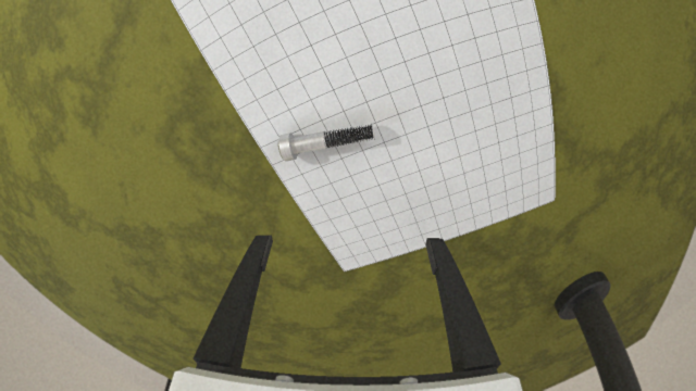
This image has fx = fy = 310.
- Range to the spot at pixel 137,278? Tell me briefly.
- About 32.0cm from the camera.
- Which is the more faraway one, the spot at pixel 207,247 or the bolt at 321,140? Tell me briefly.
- The spot at pixel 207,247 is more distant.
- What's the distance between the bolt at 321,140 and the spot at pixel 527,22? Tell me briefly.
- About 16.1cm, straight-line.
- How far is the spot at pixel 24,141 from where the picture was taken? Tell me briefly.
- Roughly 20.0cm.
